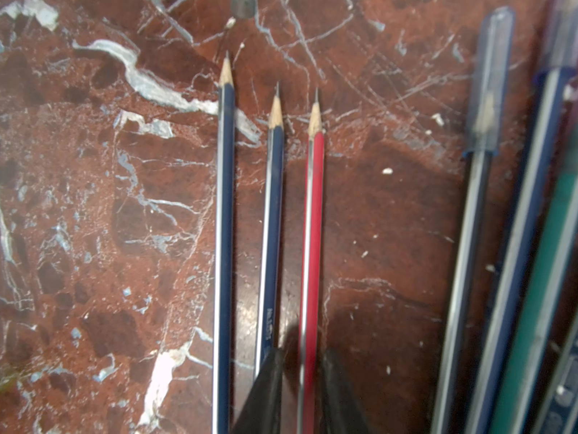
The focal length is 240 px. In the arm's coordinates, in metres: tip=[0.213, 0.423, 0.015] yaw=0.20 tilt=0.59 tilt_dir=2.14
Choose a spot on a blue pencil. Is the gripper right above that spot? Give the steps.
Blue pencil: pixel (272, 233)
Going straight down, the gripper lands at: (304, 354)
Error right in the picture ≈ -0.012 m
Error up in the picture ≈ 0.045 m
Picture right, in the arm's axes = (cos(yaw), sin(yaw)) = (cos(0.20), sin(0.20)) = (0.980, 0.199)
Picture up, in the arm's axes = (-sin(yaw), cos(yaw)) = (-0.199, 0.980)
Move = error right × picture right + error up × picture up = -0.012 × (0.980, 0.199) + 0.045 × (-0.199, 0.980) = (-0.021, 0.042) m
Target = tip + move = (0.213, 0.423) + (-0.021, 0.042) = (0.192, 0.465) m
Distance to move = √((-0.021)² + 0.042²) = 0.047 m
Lined up (within 0.02 m)? 0.047 ≥ 0.02, so no
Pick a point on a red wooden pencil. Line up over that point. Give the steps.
Red wooden pencil: pixel (314, 225)
Going straight down, the gripper lands at: (304, 354)
Error right in the picture ≈ 0.005 m
Error up in the picture ≈ 0.049 m
Picture right, in the arm's axes = (cos(yaw), sin(yaw)) = (cos(0.20), sin(0.20)) = (0.980, 0.199)
Picture up, in the arm's axes = (-sin(yaw), cos(yaw)) = (-0.199, 0.980)
Move = error right × picture right + error up × picture up = 0.005 × (0.980, 0.199) + 0.049 × (-0.199, 0.980) = (-0.005, 0.049) m
Target = tip + move = (0.213, 0.423) + (-0.005, 0.049) = (0.208, 0.472) m
Distance to move = √((-0.005)² + 0.049²) = 0.049 m
Lined up to begin with (within 0.02 m)? 0.049 ≥ 0.02, so no
